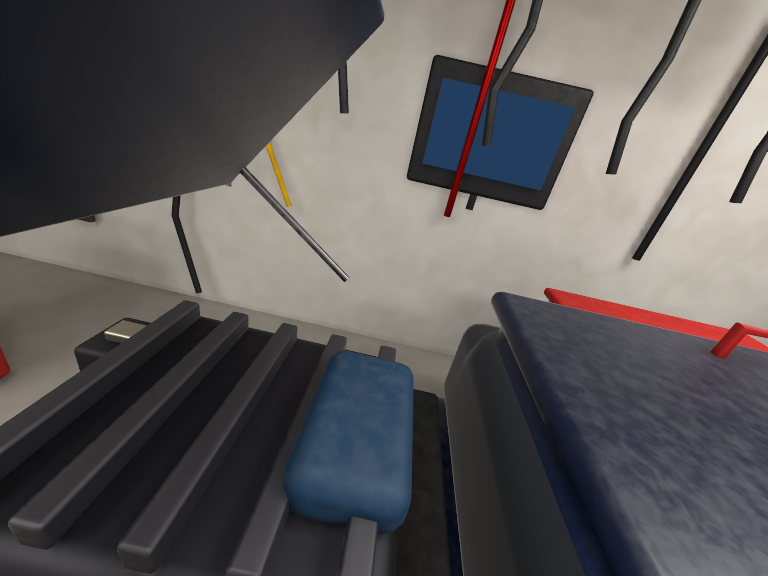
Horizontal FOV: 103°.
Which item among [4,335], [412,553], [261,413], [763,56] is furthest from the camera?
[4,335]

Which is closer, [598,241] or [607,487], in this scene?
[607,487]

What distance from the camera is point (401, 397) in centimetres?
81.2

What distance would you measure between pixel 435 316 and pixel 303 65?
2.506 metres

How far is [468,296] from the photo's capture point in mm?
2912

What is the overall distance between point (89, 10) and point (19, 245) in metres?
4.454

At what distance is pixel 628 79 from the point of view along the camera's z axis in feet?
6.871

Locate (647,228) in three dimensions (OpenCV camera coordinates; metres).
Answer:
(2.137, -0.483, 2.493)

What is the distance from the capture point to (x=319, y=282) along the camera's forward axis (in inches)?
118.37

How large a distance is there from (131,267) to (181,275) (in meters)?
0.531

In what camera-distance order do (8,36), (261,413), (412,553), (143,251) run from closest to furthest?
(8,36)
(261,413)
(412,553)
(143,251)

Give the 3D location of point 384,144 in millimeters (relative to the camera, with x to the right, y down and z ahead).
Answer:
(4, -1129, 2419)

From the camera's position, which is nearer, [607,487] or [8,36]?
[8,36]

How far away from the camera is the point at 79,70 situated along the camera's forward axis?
386 mm

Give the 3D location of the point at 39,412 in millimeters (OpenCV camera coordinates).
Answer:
(-726, 262, 648)

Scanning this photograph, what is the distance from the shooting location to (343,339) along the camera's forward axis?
1075 mm

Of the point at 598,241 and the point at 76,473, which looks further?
the point at 598,241

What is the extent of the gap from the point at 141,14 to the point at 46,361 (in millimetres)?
2895

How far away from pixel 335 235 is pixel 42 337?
238.3cm

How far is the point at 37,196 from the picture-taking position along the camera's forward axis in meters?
0.518

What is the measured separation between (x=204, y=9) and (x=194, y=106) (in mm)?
217

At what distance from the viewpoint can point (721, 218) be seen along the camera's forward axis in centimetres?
240.7

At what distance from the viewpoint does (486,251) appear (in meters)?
2.707
